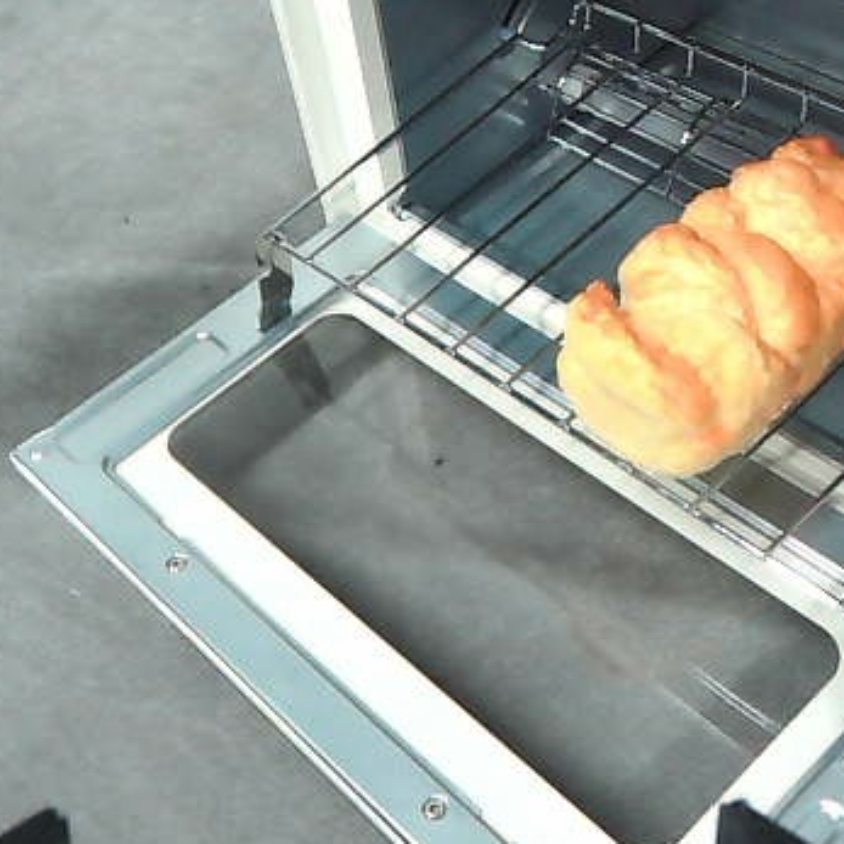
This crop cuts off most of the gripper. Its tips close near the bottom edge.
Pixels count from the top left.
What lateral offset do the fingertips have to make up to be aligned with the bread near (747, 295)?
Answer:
right by 8.9cm
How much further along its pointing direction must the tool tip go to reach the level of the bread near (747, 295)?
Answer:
17.9cm
